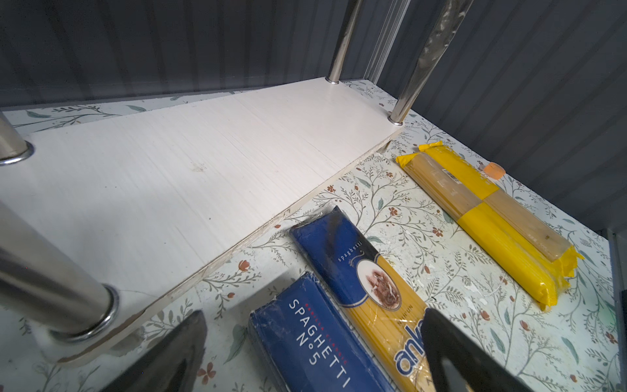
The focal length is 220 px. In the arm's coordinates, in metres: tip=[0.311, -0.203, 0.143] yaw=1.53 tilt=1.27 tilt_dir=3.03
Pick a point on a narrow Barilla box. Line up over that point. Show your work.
Narrow Barilla box: pixel (312, 339)
Spot straight below the gripper: (283, 369)
Offset right in the picture ≈ 0.021 m
Offset up in the picture ≈ 0.019 m
Picture right, in the arm's axes = (cos(yaw), sin(yaw)) = (cos(1.53), sin(1.53)) = (0.041, 0.999)
Picture up, in the arm's axes = (-sin(yaw), cos(yaw)) = (-0.999, 0.041)
Move = offset right * picture right + offset up * picture up = 0.021 * (0.041, 0.999) + 0.019 * (-0.999, 0.041) = (-0.018, 0.022) m
New position = tip + move = (0.311, -0.203) + (-0.018, 0.022) = (0.293, -0.181) m
Distance to move = sqrt((-0.018)^2 + 0.022^2) = 0.028 m
Lined up to begin with (within 0.02 m)? 0.028 >= 0.02, so no
